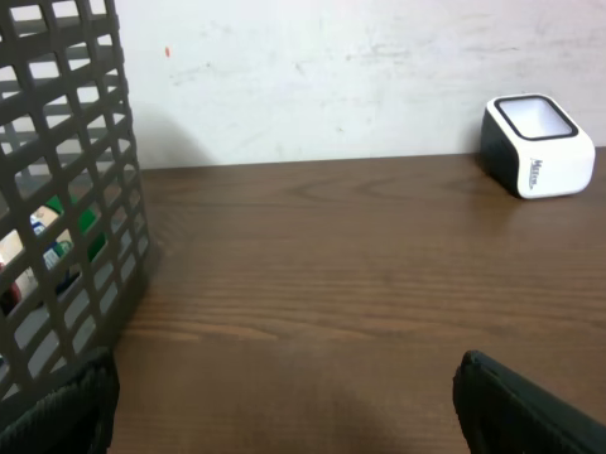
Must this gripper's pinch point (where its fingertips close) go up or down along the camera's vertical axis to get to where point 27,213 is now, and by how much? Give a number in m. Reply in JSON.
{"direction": "up", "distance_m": 0.041}

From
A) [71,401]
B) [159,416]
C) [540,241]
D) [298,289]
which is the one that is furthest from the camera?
[540,241]

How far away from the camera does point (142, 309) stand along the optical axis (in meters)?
0.362

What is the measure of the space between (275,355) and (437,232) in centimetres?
22.4

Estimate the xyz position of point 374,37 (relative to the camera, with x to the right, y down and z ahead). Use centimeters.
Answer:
(9.0, -24.2, 52.5)

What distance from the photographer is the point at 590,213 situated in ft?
1.480

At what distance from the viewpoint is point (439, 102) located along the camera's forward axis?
56.9 cm

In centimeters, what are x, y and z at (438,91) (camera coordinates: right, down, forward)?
(18.2, -18.3, 56.1)

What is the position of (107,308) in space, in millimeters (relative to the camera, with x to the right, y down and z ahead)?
(-155, 65, 316)

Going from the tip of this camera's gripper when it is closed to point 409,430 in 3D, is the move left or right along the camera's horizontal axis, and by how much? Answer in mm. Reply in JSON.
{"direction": "right", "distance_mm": 72}

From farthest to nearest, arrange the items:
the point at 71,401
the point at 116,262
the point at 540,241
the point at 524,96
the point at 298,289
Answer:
the point at 524,96, the point at 540,241, the point at 298,289, the point at 116,262, the point at 71,401

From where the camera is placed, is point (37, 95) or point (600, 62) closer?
point (37, 95)

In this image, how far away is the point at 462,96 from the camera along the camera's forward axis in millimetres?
564

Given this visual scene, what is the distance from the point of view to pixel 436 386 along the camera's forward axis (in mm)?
281

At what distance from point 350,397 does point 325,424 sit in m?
0.026

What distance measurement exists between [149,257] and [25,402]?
1.250 ft

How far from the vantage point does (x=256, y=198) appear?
0.526 m

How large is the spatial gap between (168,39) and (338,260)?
0.375m

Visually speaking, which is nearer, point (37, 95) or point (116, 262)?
point (37, 95)

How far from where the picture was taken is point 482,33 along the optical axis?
0.522 meters

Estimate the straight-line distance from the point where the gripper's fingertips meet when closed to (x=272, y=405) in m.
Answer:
0.200

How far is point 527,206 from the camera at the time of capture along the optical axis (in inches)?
18.54

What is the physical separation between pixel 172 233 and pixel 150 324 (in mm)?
146

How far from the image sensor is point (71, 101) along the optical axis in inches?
9.00

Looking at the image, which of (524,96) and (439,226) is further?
(524,96)

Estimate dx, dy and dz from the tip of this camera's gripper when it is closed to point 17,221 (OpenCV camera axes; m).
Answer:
(-0.133, -0.037, 0.095)

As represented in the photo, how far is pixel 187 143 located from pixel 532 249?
46.6cm
